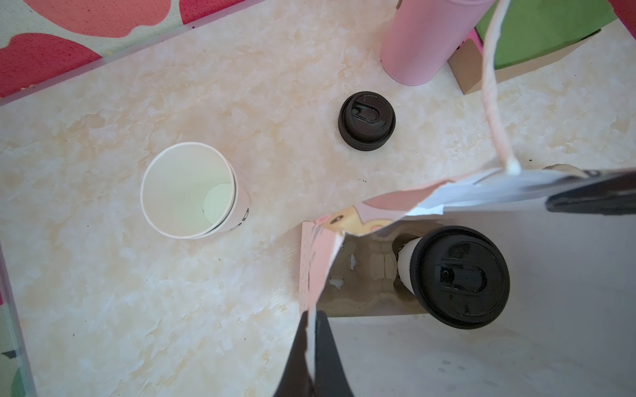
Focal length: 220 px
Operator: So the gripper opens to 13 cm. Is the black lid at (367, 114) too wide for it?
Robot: no
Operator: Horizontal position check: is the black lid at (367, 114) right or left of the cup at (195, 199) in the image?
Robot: right
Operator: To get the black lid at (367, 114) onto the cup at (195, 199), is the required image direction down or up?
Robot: down
